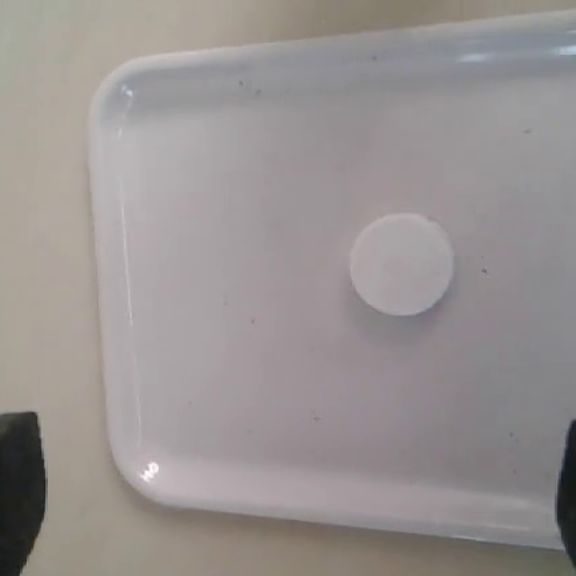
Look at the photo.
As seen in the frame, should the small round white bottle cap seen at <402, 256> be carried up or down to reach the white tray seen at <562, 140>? Up
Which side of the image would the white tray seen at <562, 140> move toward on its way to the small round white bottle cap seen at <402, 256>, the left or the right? Left
